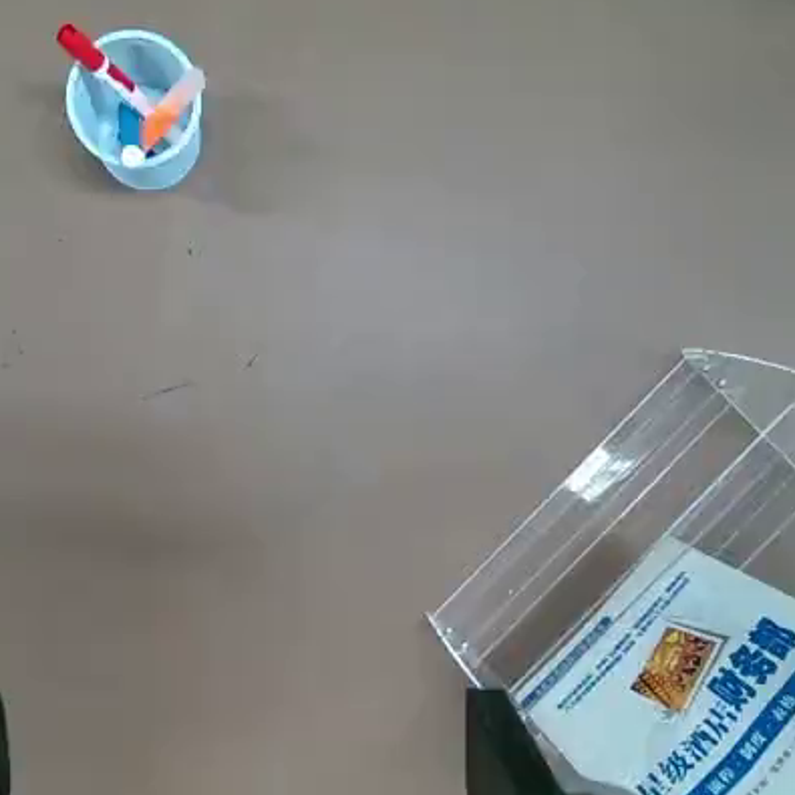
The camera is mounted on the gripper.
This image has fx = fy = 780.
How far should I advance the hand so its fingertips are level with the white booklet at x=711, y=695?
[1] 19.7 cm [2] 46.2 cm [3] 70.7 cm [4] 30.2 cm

[4]

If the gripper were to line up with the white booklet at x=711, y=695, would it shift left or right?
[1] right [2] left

[1]

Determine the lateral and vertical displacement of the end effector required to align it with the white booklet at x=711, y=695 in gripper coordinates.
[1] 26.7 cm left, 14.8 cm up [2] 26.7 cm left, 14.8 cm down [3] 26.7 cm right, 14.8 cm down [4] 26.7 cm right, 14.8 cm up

[3]

